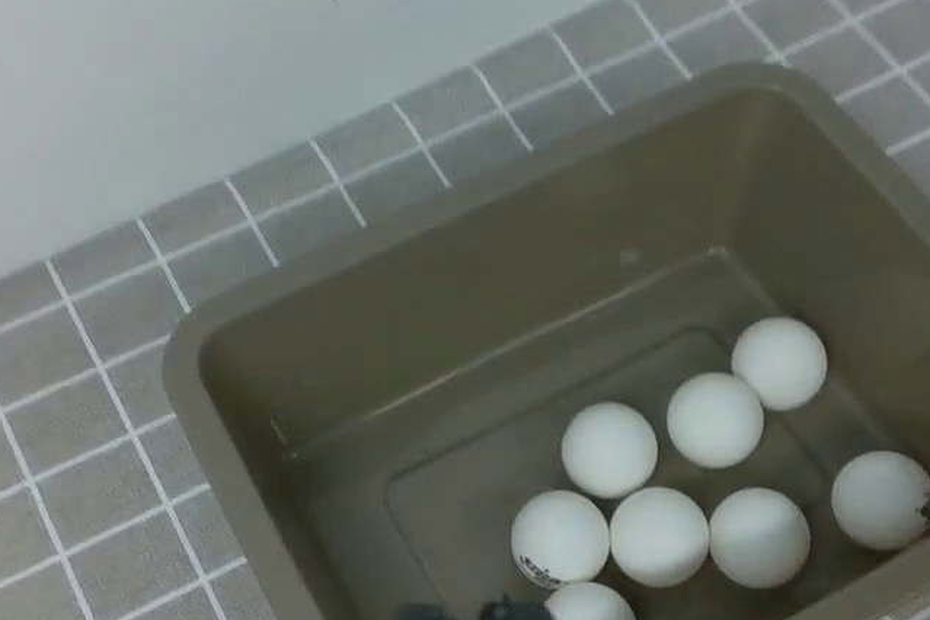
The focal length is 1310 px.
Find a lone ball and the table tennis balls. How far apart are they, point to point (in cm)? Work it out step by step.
Lone ball: at (882, 501), depth ≈ 52.3 cm
Table tennis balls: at (661, 536), depth ≈ 51.6 cm
Gap in the image plane ≈ 9.0 cm
Depth gap = 52.3 − 51.6 = 0.7 cm
Distance = √(gap in the image plane² + depth gap²) = √(9.0² + 0.7²) = 9.0 cm
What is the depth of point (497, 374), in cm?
59.1
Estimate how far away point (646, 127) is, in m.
0.55
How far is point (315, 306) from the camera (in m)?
0.52
